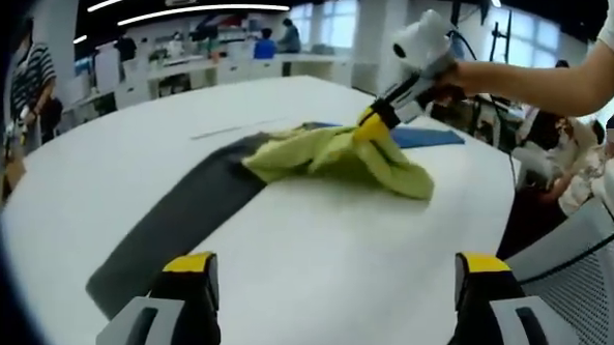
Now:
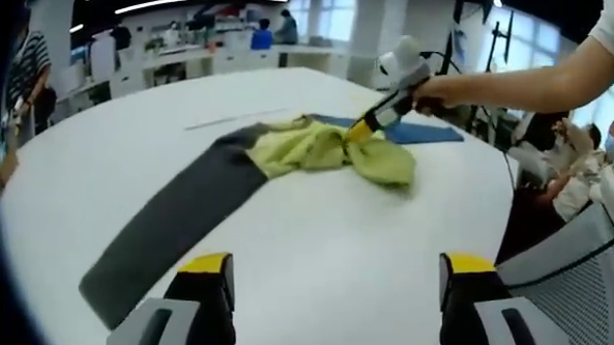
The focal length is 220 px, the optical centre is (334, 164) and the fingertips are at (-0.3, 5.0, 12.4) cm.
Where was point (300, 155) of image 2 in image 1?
[301, 161]
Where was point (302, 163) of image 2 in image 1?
[304, 169]
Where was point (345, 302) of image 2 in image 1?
[343, 302]
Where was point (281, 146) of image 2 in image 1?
[282, 153]
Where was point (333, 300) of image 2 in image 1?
[331, 301]
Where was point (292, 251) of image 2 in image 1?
[290, 253]
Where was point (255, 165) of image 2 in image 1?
[255, 172]
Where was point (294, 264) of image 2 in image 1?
[291, 266]
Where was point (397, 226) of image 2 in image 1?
[398, 228]
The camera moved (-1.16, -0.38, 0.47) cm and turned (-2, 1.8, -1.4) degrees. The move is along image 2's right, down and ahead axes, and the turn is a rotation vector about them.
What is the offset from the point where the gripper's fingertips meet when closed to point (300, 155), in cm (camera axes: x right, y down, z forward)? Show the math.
Match in image 1: (301, 161)
Lens distortion: small
With the camera's turn undone = (301, 161) rotated by (2, -1.8, 1.4) degrees = (294, 152)
Disparity in x = 294 - 300 = -6 px, too small to triangulate
Depth by eye ≈ 34.2 cm
Right of the camera = (x - centre x) · depth / focal length = (300 - 334) · 34.2 / 220 = -5.3 cm
Down from the camera = (y - centre y) · depth / focal length = (155 - 164) · 34.2 / 220 = -1.4 cm
Offset = (right, down, depth) - fingertips = (-5.3, -1.4, 34.2) - (-0.3, 5.0, 12.4) = (-5.0, -6.4, 21.8) cm
Between the fingers? no
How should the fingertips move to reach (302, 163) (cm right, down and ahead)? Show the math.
Match in image 1: (304, 169)
Lens distortion: small
With the camera's turn undone = (304, 169) rotated by (2, -1.8, 1.4) degrees = (297, 161)
Disparity in x = 297 - 302 = -5 px, too small to triangulate
Depth by eye ≈ 34.5 cm
Right of the camera = (x - centre x) · depth / focal length = (302 - 334) · 34.5 / 220 = -5.0 cm
Down from the camera = (y - centre y) · depth / focal length = (163 - 164) · 34.5 / 220 = -0.2 cm
Offset = (right, down, depth) - fingertips = (-5.0, -0.2, 34.5) - (-0.3, 5.0, 12.4) = (-4.7, -5.2, 22.1) cm
Between the fingers? no
